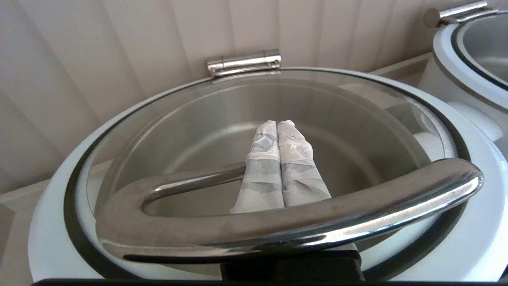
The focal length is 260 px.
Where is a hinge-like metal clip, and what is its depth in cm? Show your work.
Position in the image: (223, 66)
Endpoints: (207, 68), (280, 57)
Apparent span = √((280 - 207)² + (68 - 57)²) = 74 px
Real span ≈ 12.1 cm
Distance = focal length × real span / apparent span = 260 × 12.1 / 74 = 42.5 cm
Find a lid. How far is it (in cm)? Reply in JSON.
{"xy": [480, 37], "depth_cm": 49.1}
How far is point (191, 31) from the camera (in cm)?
37.8
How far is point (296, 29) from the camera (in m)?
0.435
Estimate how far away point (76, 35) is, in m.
0.331
